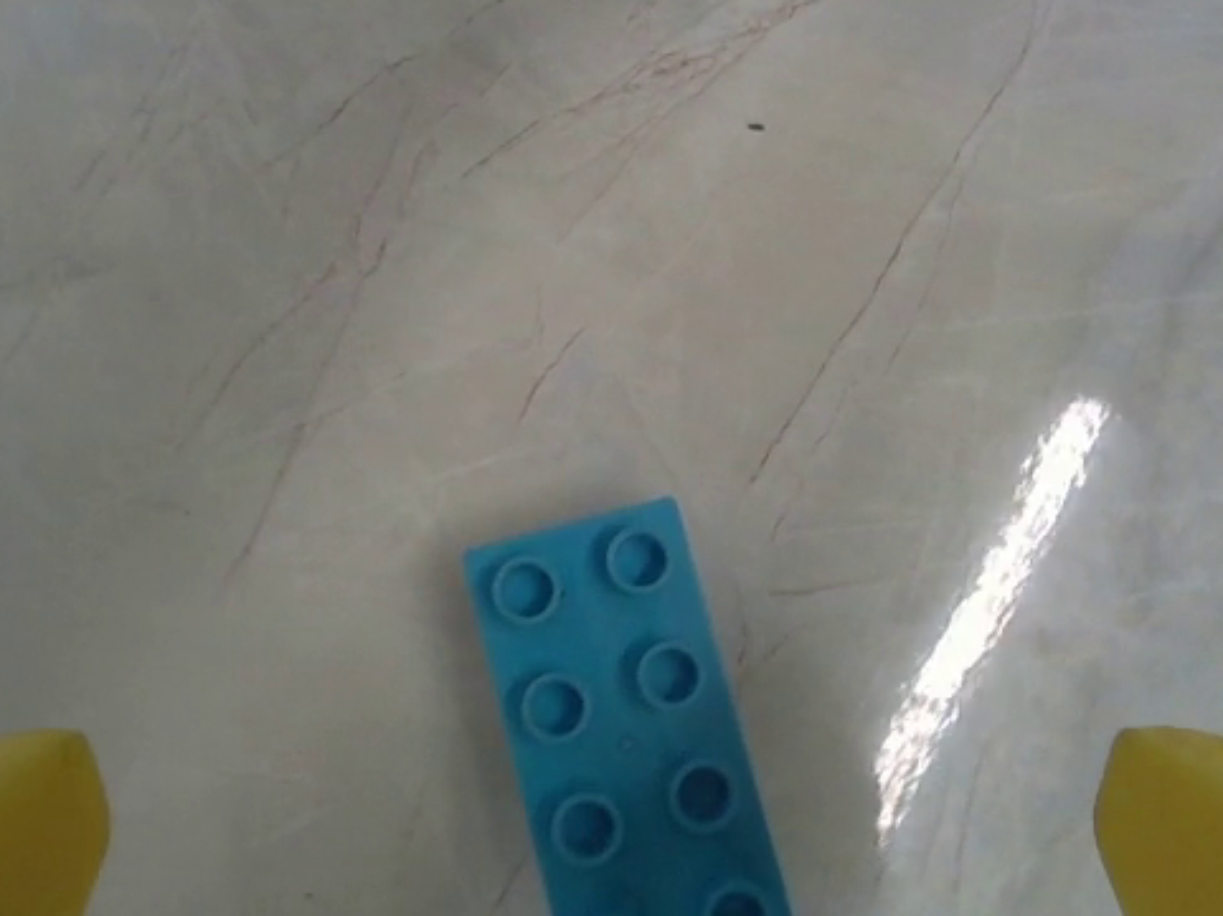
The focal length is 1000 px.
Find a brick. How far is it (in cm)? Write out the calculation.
Pixel: (630, 747)
Edges: (519, 784), (740, 728)
Size in pixels = √((740 − 519)² + (784 − 728)²) = 228 px
Real size ≈ 3.1 cm
Distance = focal length × real size / size in pixels = 1000 × 3.1 / 228 = 13.6 cm
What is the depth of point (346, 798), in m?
0.15
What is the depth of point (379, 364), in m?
0.16
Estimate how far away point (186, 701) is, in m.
0.15
